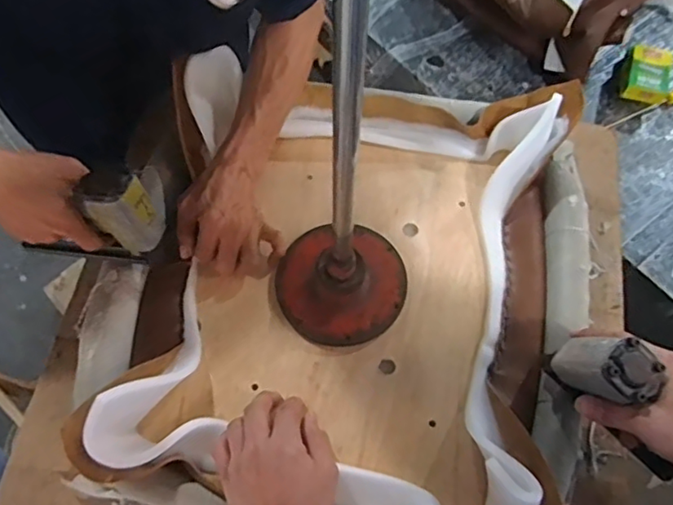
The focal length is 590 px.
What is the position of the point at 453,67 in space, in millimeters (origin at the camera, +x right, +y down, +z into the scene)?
(246, -387, 1239)

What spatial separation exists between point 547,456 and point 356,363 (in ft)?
0.69

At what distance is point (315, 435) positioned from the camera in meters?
0.56

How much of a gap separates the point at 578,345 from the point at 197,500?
1.262 feet

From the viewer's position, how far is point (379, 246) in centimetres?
67.4

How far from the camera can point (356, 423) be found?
0.61 meters

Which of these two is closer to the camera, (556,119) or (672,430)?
(672,430)

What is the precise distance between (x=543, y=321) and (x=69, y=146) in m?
0.60

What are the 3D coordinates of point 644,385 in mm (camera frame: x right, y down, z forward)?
(251, 109, 477)

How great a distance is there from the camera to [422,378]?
2.047 feet

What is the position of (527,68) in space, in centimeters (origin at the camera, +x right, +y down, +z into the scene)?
(40.2, -38.6, 124.7)

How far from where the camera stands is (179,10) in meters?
0.63

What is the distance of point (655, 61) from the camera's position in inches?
45.53

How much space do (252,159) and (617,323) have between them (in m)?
0.47

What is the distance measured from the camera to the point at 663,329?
3.461 feet

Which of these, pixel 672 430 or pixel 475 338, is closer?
pixel 672 430

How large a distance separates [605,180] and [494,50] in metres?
0.59

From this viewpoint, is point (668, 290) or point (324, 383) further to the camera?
point (668, 290)

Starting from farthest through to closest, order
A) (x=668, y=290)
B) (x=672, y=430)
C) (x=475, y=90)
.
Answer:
(x=475, y=90), (x=668, y=290), (x=672, y=430)

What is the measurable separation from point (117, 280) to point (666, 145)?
3.451 ft

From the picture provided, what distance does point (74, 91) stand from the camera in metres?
0.67

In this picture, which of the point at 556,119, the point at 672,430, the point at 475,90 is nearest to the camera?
the point at 672,430

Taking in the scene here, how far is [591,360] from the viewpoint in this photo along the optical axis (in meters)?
0.50
